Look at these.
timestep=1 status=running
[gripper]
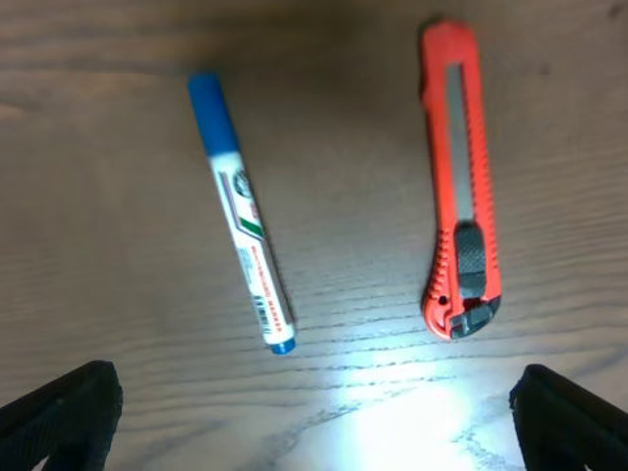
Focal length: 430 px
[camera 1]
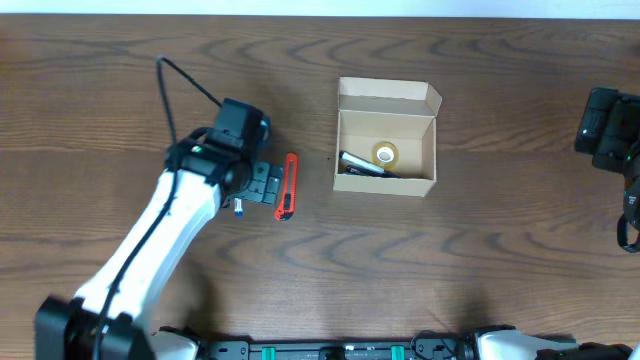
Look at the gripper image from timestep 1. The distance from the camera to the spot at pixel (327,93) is 0.202 m.
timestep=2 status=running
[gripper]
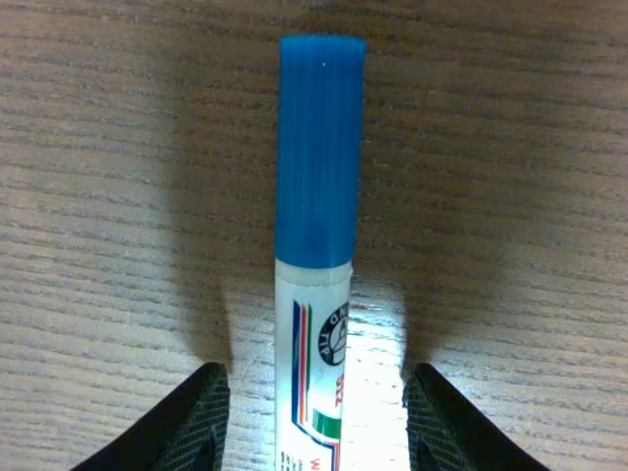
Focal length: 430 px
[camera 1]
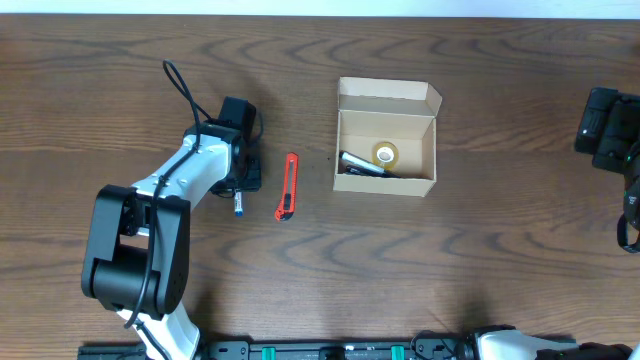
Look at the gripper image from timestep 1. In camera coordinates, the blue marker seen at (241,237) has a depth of 0.199 m.
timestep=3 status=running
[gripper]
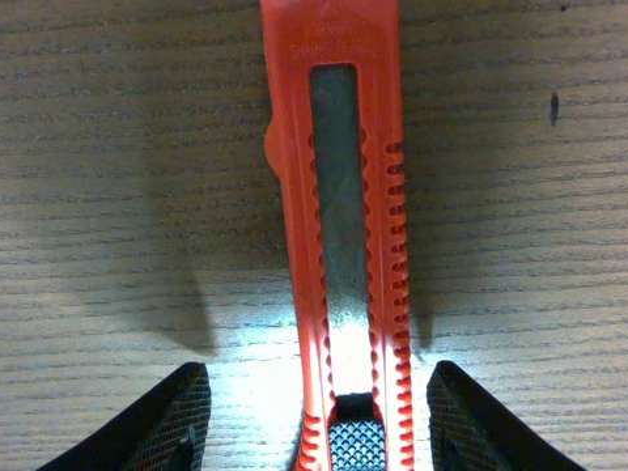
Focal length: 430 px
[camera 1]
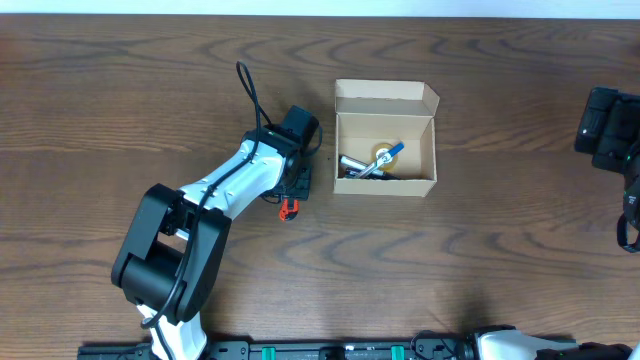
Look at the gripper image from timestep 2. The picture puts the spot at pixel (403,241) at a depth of 0.088 m.
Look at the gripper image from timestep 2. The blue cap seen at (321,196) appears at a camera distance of 0.073 m.
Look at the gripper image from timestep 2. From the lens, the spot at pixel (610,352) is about 0.094 m away.
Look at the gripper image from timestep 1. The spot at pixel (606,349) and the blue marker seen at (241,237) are 0.191 m apart.
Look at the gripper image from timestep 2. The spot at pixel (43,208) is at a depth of 0.090 m.
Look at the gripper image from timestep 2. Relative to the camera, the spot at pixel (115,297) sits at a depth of 0.095 m.
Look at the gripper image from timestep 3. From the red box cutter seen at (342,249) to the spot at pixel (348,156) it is 0.019 m.
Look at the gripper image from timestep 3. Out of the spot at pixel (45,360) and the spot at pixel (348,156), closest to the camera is the spot at pixel (348,156).
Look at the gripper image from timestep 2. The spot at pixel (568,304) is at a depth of 0.091 m.
